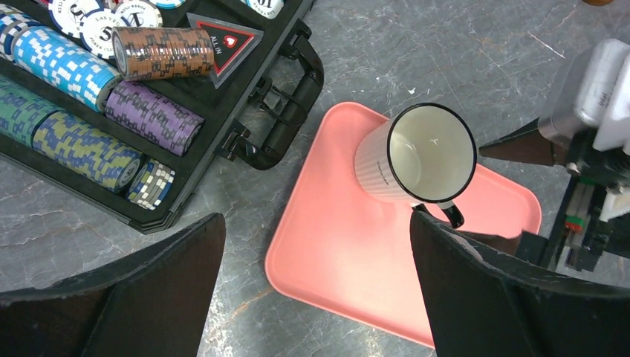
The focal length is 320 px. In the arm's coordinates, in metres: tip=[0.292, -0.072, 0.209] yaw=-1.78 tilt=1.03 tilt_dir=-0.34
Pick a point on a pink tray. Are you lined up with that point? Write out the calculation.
Pink tray: at (339, 265)
Going straight down, the gripper lands at: (279, 222)
Gap right in the image ≈ 0.066 m
Gap up in the image ≈ -0.048 m
Image right, in the arm's axes = (cos(yaw), sin(yaw)) = (cos(-1.78), sin(-1.78)) = (-0.208, -0.978)
Image up, in the arm's axes = (-sin(yaw), cos(yaw)) = (0.978, -0.208)
Move = gap right × image right + gap up × image up = 0.066 × (-0.208, -0.978) + (-0.048) × (0.978, -0.208) = (-0.061, -0.055) m
Goal = tip + move = (0.292, -0.072) + (-0.061, -0.055) = (0.231, -0.127) m
Distance to move = √((-0.061)² + (-0.055)²) = 0.082 m
Lined up (within 0.02 m)? 0.082 ≥ 0.02, so no
